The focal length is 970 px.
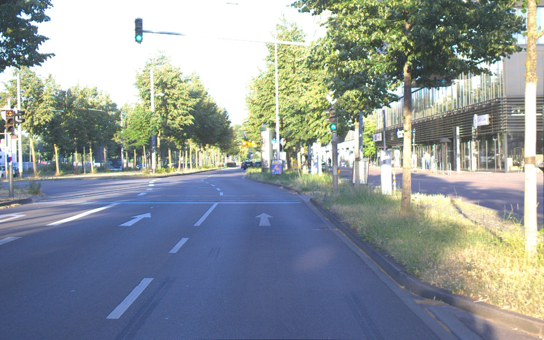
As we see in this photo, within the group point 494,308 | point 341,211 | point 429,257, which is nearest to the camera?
point 494,308

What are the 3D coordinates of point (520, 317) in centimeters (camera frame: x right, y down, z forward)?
(216, 129, 840)

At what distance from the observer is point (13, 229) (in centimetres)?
1916

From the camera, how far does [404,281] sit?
1163 cm

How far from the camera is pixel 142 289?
1097cm

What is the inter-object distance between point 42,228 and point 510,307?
42.3 feet

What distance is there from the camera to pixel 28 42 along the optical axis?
3202 centimetres

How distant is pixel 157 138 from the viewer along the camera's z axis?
77.0 metres

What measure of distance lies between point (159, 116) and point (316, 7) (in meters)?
57.2

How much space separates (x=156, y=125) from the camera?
7644 centimetres

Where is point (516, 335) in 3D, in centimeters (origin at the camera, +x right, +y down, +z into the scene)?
(206, 140, 810)

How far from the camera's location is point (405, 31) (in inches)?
789

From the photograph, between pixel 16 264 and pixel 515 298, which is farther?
pixel 16 264

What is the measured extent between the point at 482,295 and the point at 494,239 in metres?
5.50

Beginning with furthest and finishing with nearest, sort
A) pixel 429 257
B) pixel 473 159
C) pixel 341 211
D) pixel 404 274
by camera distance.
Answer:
pixel 473 159 > pixel 341 211 > pixel 429 257 > pixel 404 274

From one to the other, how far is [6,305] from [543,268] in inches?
230

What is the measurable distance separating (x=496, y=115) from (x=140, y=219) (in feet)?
155

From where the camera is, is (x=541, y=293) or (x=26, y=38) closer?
(x=541, y=293)

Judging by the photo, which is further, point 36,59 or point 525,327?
point 36,59

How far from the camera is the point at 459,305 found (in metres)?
9.43

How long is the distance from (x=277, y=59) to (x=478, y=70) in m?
46.9

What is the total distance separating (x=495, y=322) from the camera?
28.5 ft

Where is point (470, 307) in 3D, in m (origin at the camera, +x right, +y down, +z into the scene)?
(1.91, 1.34, 9.28)
